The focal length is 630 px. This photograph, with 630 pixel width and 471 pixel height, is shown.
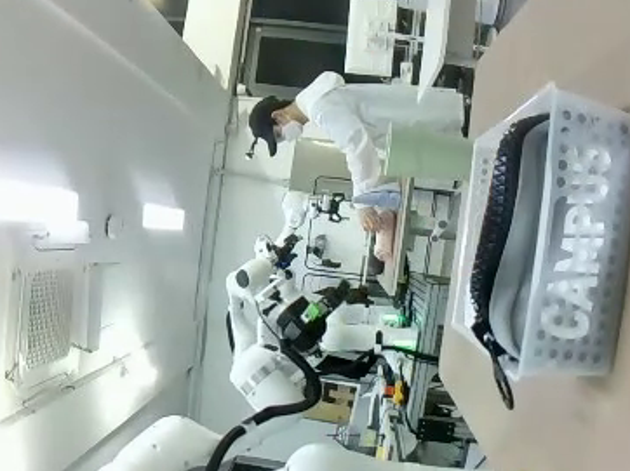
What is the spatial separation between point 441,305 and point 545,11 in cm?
186.9

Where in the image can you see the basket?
(571,242)

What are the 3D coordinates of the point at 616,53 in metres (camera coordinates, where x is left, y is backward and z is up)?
(-0.253, -0.474, 0.158)

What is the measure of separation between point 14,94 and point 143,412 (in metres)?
2.788

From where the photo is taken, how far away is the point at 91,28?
3293 mm

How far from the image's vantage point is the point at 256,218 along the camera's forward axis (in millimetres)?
5501

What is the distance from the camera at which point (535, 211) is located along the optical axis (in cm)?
45.2

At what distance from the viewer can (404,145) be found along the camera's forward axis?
37.77 inches

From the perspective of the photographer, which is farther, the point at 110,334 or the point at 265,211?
the point at 265,211

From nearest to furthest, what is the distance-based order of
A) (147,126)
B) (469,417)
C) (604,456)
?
(604,456) → (469,417) → (147,126)

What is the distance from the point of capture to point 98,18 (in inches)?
131.58

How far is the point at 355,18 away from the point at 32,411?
377.6cm

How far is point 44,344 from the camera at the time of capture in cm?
307.1

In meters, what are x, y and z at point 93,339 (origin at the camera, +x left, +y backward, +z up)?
(1.361, -3.650, -0.624)

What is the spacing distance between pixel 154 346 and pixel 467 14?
12.294ft

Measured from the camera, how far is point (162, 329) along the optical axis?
192.96 inches

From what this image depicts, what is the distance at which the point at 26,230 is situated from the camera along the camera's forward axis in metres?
2.845

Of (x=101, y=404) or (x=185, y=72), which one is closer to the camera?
(x=101, y=404)
